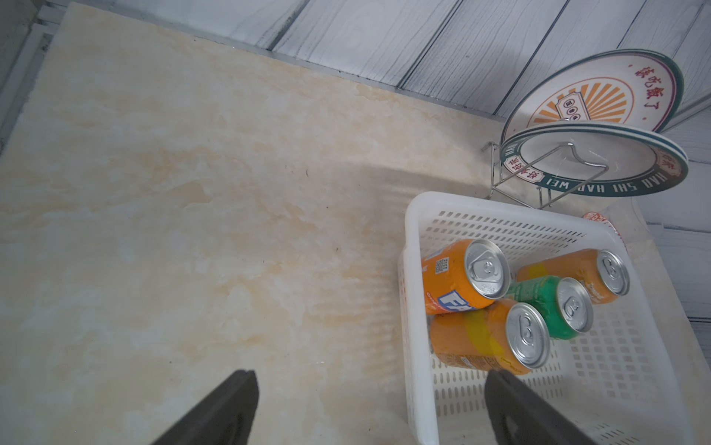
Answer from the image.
Operator: Scanning the gripper left-to-right across the camera view, does it line up with the orange can at pixel (465, 271) before or after crossing where it is now?
Robot: after
Operator: Suppose a sheet of paper hides the photo's right half. Would most of the orange can at pixel (465, 271) be hidden?
Robot: yes
